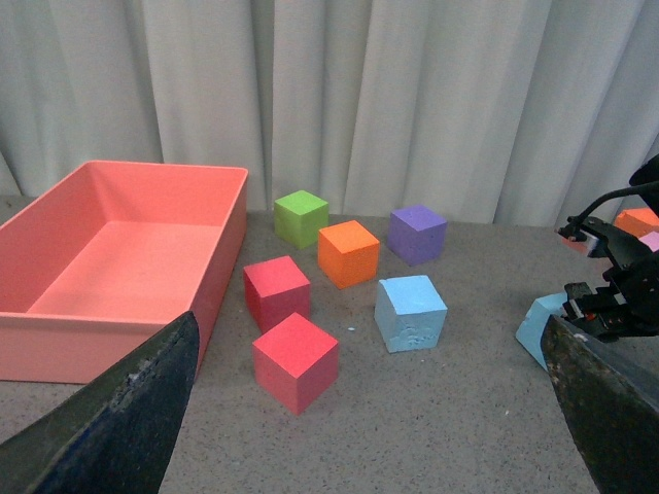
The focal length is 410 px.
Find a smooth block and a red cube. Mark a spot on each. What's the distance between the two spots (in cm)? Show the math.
Smooth block: pixel (296, 355), depth ~ 37.7 cm
Red cube: pixel (278, 288), depth ~ 45.4 cm
Offset in the image plane ~ 6.0 cm
Depth offset = 45.4 - 37.7 = 7.7 cm
Distance = sqrt(offset in the image plane**2 + depth offset**2) = sqrt(6.0**2 + 7.7**2) = 9.8 cm
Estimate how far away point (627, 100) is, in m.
0.62
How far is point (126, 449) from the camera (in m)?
0.07
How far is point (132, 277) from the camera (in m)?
0.55
